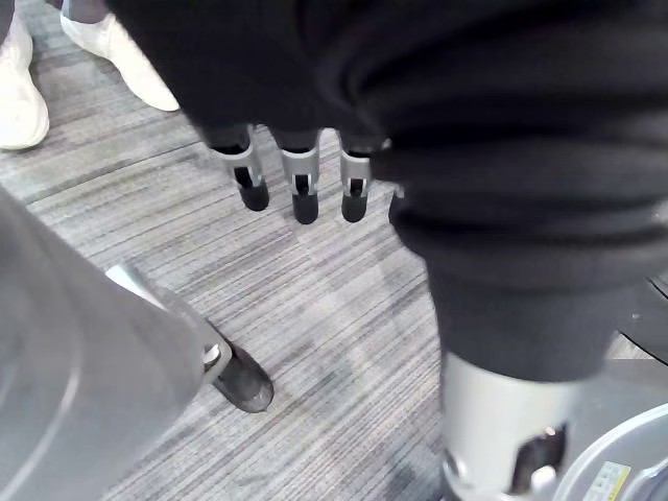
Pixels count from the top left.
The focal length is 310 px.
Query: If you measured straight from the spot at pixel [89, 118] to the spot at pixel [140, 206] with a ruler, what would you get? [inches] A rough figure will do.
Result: 7
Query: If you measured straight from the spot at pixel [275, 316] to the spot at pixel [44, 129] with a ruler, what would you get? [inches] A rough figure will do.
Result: 19
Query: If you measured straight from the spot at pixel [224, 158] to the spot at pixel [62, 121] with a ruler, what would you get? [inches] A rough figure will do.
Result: 23
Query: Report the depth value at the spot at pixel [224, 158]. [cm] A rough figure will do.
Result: 15
